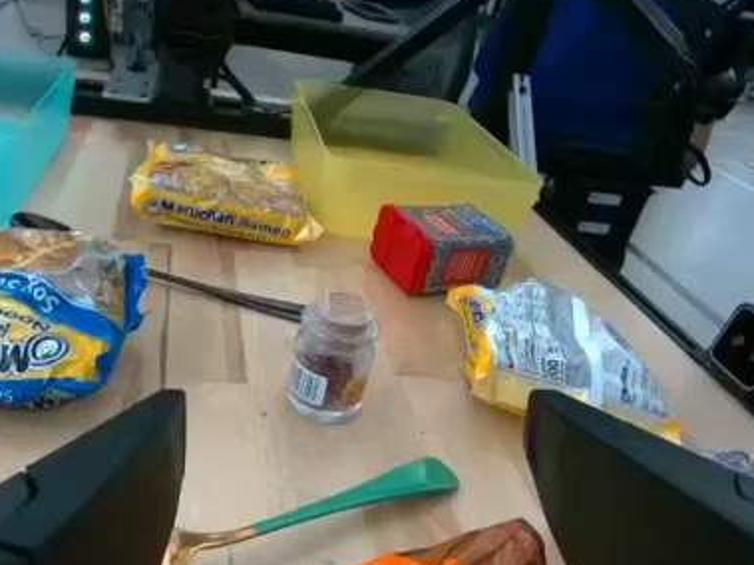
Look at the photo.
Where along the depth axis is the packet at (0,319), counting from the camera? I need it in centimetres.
That's 30.0 cm.
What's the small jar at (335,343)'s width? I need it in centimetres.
Just about 3.8 cm.
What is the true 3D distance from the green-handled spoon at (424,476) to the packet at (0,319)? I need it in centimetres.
About 20.9 cm.
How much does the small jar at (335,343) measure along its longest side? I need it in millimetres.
Somewhere around 65 mm.
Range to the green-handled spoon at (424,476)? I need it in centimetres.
Approximately 29.4 cm.
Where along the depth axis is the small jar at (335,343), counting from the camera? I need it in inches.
Its depth is about 12.1 in.
